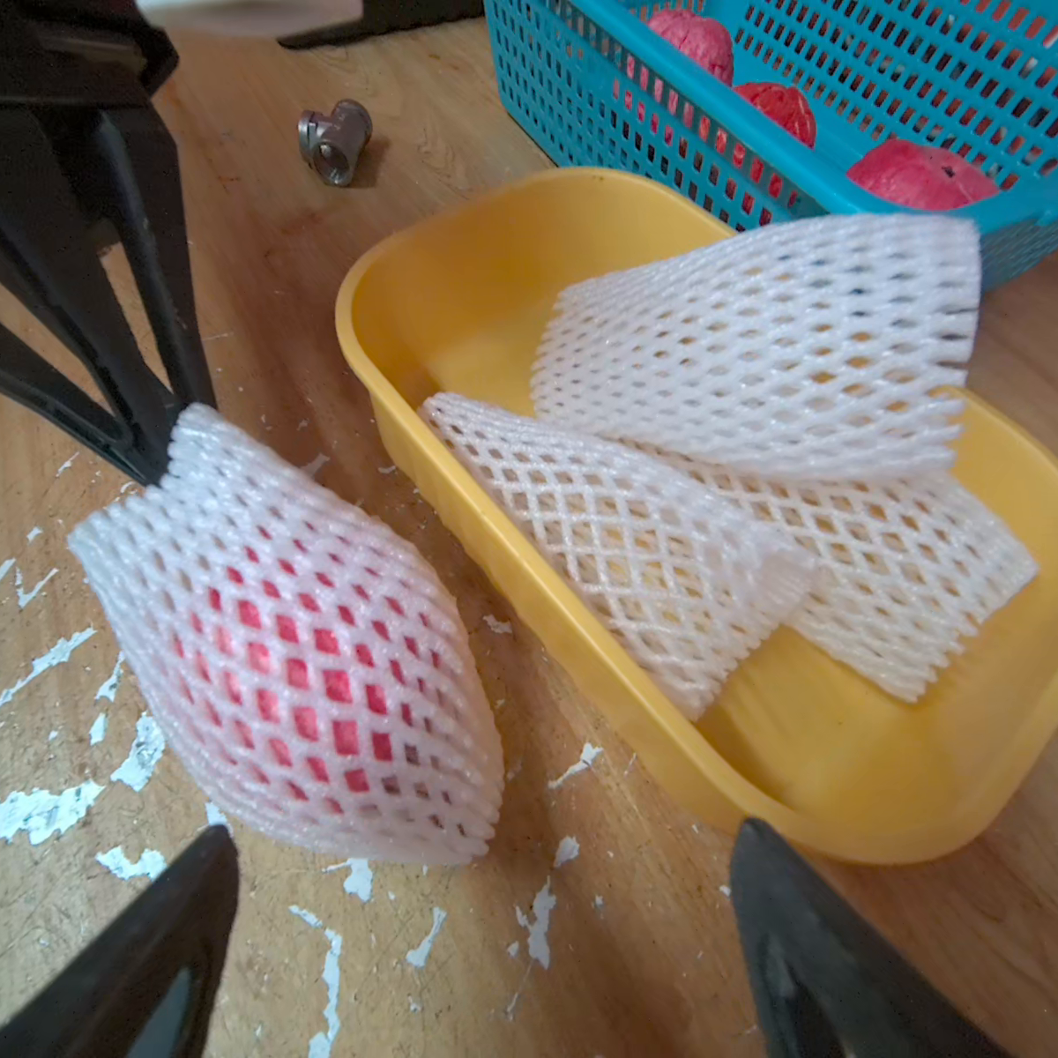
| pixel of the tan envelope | not in frame |
